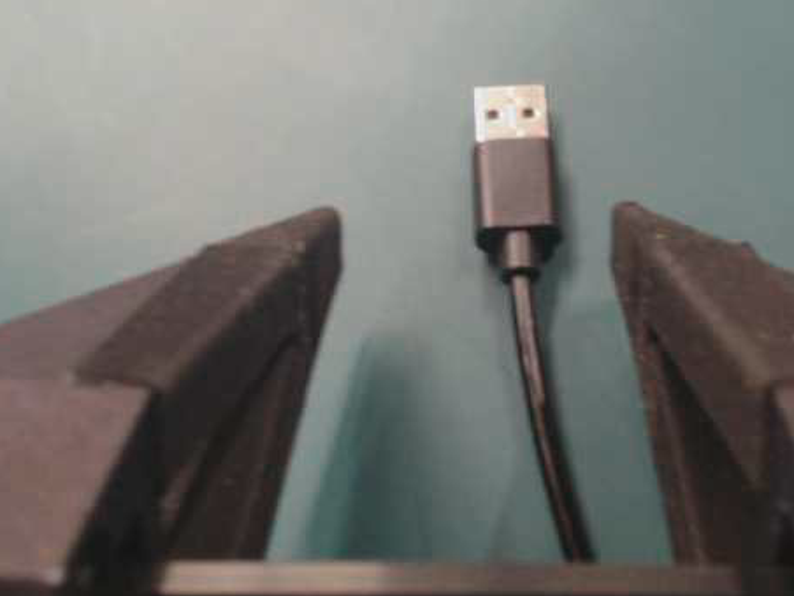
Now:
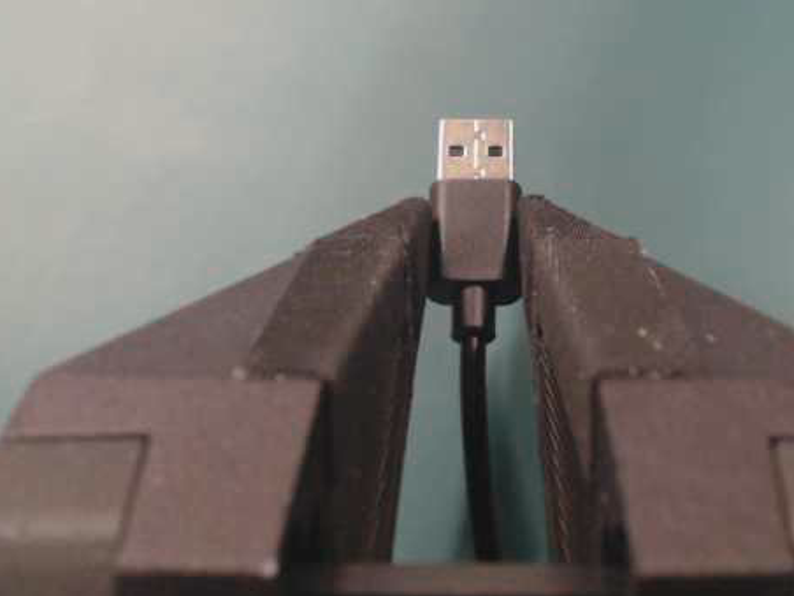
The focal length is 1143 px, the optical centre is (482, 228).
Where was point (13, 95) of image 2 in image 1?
[235, 36]
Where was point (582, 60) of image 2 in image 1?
out of view
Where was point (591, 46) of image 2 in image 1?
out of view
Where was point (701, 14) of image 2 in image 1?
out of view
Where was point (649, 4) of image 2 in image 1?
out of view
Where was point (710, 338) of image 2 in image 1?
on the gripper
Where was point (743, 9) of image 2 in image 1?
out of view
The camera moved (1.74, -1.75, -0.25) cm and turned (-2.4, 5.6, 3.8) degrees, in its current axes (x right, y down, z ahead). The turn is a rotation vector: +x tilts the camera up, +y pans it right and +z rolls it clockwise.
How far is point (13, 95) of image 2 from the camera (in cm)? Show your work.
In image 1: (235, 36)
Lens distortion: small
Corrected for the turn = (235, 36) rotated by (2.4, -5.6, -3.8) degrees = (98, 2)
Disparity in y = 2 - 95 = -93 px
Pixels from centre = 2 - 228 = -226 px
Depth = (focal length * move down - pixels from centre * move ahead) / disparity = (1143 * (-1.75) - (-226) * (-0.25)) / (-93) = (-2000.25 - 56.5) / (-93) = -2056.75 / (-93) = 22.1 cm
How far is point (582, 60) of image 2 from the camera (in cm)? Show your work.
In image 1: out of view, so can't triangulate
Depth by eye: about 22.1 cm
